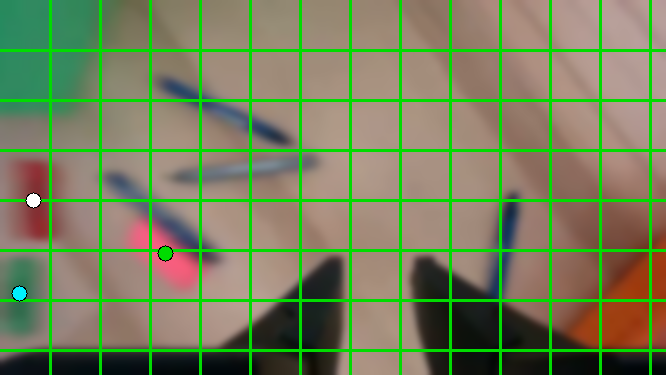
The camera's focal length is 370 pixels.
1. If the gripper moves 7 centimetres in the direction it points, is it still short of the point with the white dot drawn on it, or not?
Yes
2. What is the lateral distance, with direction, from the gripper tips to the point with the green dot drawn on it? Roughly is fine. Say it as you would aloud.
Twelve centimetres to the left
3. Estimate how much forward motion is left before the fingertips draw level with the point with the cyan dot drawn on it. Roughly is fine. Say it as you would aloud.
Ten centimetres
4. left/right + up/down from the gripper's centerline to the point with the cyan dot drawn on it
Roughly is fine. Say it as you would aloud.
Twenty-two centimetres to the left, then eight centimetres down
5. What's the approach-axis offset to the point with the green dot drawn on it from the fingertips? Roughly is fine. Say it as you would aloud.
Ten centimetres
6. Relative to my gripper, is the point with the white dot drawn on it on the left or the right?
Left
